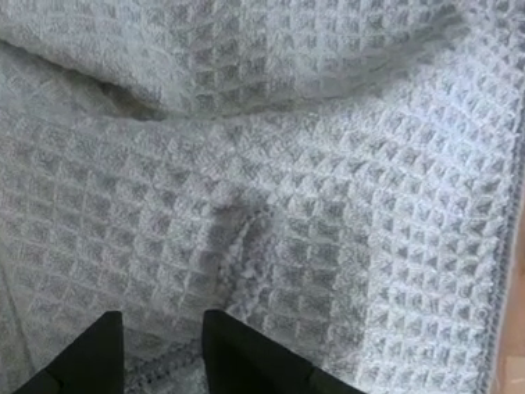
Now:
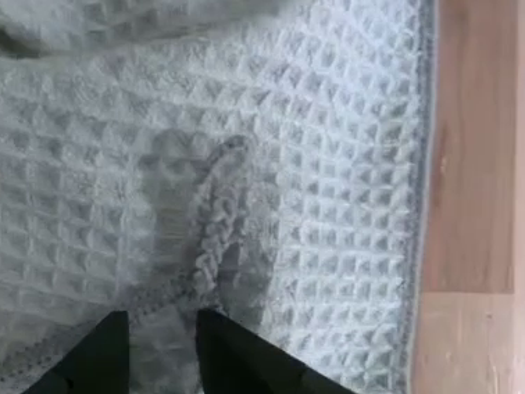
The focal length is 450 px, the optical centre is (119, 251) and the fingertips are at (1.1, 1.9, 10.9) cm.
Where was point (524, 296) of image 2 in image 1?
out of view
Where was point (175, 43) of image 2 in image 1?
[287, 116]
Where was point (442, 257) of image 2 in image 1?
out of view
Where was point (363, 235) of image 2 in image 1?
[447, 301]
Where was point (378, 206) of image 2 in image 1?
[463, 275]
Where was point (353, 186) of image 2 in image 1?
[441, 254]
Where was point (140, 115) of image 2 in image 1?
[250, 177]
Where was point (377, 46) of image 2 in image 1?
[479, 125]
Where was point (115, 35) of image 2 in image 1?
[222, 100]
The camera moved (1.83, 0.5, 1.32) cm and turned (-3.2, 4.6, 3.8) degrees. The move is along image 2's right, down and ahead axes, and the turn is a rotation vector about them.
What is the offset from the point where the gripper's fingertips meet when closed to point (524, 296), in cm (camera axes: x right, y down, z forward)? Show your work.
In image 1: out of view, so can't triangulate
Depth by eye ~ 13.5 cm
Right of the camera ~ 12.3 cm
Down from the camera ~ 1.4 cm
From the fingertips = (right, down, depth) - fingertips = (12.3, 1.4, 13.5) - (1.1, 1.9, 10.9) = (11.2, -0.5, 2.6) cm
Between the fingers? no
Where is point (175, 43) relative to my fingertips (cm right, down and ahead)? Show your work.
In image 1: (287, 116)
Lens distortion: small
Corrected for the turn = (287, 116) rotated by (3.2, -4.6, -3.8) degrees = (240, 82)
Shift in x = 240 - 175 = 65 px
Pixels from centre = 240 - 119 = 121 px
Depth = (focal length * move right - pixels from centre * move ahead) / shift = (450 * 1.83 - 121 * 1.32) / 65 = (823.5 - 159.72) / 65 = 663.78 / 65 = 10.2 cm
Right of the camera = (x - centre x) * depth / focal length = (175 - 119) * 10.2 / 450 = 1.3 cm
Down from the camera = (y - centre y) * depth / focal length = (43 - 251) * 10.2 / 450 = -4.7 cm
From the fingertips = (right, down, depth) - fingertips = (1.3, -4.7, 10.2) - (1.1, 1.9, 10.9) = (0.2, -6.6, -0.7) cm
Between the fingers? no
